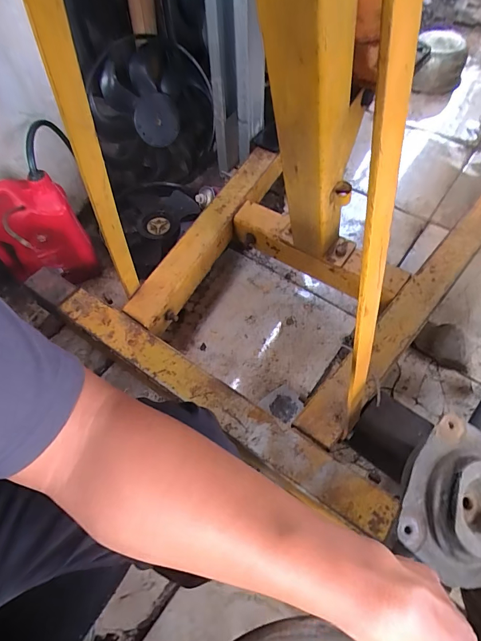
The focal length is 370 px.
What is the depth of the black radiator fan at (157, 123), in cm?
100.3
